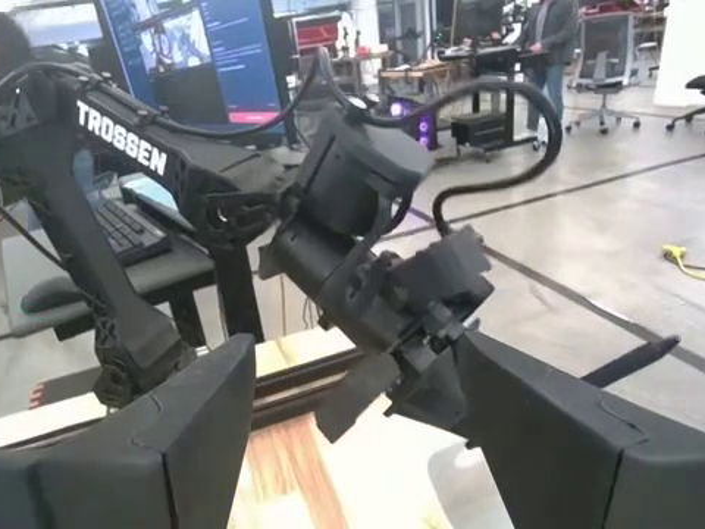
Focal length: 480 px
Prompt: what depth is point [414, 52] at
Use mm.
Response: Roughly 4885 mm.

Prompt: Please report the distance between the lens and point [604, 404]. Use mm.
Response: About 73 mm from the camera.

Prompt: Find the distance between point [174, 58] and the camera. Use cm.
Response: Close to 92.8 cm.

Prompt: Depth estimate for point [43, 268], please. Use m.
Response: Roughly 0.888 m from the viewpoint.

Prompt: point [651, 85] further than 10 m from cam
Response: Nope

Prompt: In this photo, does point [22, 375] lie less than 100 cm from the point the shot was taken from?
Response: Nope

